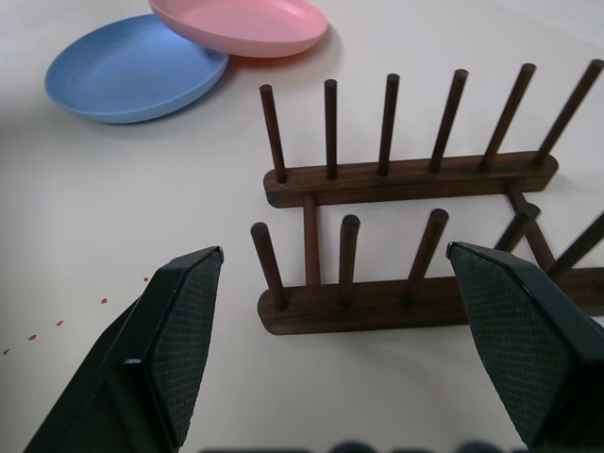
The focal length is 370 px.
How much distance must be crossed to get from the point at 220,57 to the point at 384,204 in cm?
23.7

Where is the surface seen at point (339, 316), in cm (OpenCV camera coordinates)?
(2.4, 5.1, 21.2)

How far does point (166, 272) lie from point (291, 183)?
7.69 inches

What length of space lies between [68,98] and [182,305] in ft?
1.246

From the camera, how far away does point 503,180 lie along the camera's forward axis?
0.842ft

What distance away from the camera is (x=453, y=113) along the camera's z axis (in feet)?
0.758

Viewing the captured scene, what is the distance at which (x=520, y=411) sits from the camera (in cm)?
7.3

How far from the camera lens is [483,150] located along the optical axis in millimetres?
284

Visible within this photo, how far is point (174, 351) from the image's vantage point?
69mm

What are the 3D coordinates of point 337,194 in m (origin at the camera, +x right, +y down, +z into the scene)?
(0.029, -0.023, 0.269)

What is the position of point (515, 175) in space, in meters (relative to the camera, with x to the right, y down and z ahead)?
(0.151, -0.036, 0.255)

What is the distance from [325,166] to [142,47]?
28.1cm

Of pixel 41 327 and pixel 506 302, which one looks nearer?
pixel 506 302

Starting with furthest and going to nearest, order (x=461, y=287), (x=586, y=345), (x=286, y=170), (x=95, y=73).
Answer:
(x=95, y=73)
(x=286, y=170)
(x=461, y=287)
(x=586, y=345)

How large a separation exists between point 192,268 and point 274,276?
4.38 inches

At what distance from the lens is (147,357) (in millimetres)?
60

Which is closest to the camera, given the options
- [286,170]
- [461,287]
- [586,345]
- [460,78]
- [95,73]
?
[586,345]

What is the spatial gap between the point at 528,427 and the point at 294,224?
0.675 ft

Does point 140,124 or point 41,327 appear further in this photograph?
point 140,124

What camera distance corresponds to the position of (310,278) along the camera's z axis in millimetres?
231

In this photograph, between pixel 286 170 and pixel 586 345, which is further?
pixel 286 170

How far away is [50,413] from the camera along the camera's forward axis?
0.055 meters

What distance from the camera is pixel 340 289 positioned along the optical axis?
20.0cm
